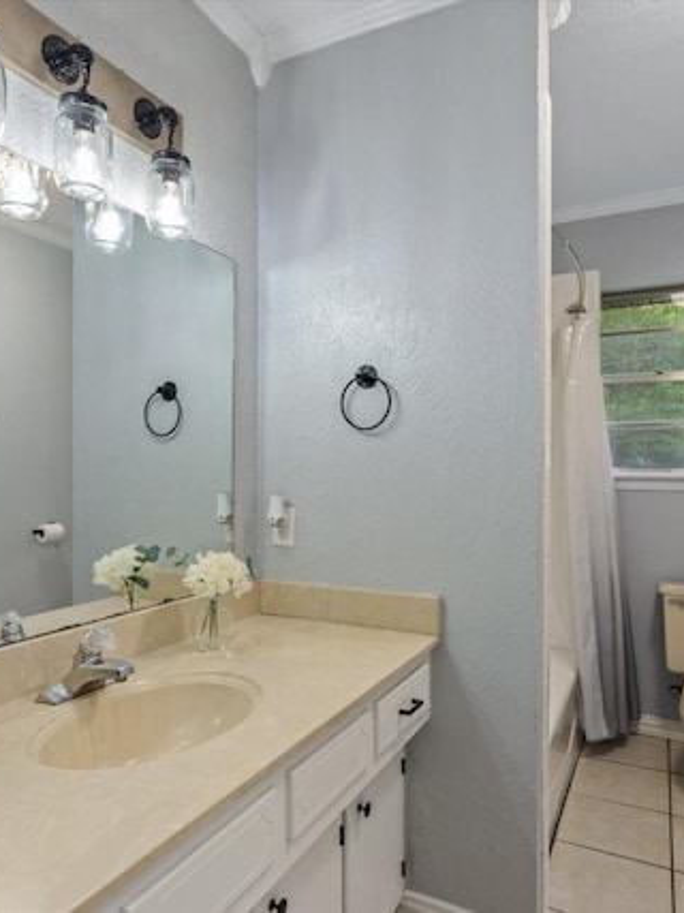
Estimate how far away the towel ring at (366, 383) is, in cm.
177.3
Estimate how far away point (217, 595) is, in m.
1.53
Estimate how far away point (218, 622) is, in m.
1.56
